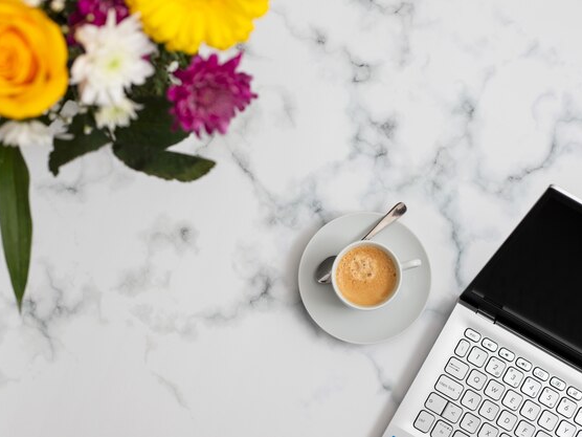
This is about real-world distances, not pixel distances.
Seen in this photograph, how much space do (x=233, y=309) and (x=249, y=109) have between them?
26 centimetres

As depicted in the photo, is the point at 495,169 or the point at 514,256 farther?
the point at 495,169

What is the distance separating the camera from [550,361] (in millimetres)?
879

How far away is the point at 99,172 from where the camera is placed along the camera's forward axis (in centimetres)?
92

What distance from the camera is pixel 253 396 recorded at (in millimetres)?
885

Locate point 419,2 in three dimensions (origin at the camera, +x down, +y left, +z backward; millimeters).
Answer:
(-291, -173, -972)

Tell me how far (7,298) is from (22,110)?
449 mm

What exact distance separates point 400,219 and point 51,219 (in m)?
0.44

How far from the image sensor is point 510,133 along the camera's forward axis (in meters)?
0.95

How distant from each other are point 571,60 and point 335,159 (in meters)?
0.35

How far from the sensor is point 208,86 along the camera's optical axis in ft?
1.94

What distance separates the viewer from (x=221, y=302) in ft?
2.96

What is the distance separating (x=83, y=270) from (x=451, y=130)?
51 centimetres

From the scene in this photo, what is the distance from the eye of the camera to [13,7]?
1.73 ft

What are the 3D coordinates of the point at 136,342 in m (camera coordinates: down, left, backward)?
(0.15, 0.19, -0.89)

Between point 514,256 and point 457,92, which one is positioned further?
point 457,92

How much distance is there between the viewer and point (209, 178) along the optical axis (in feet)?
3.04

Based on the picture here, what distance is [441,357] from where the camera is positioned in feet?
2.88

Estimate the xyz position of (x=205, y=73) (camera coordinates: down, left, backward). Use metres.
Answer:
(-0.12, 0.07, -0.59)

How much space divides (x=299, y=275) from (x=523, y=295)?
0.87 ft
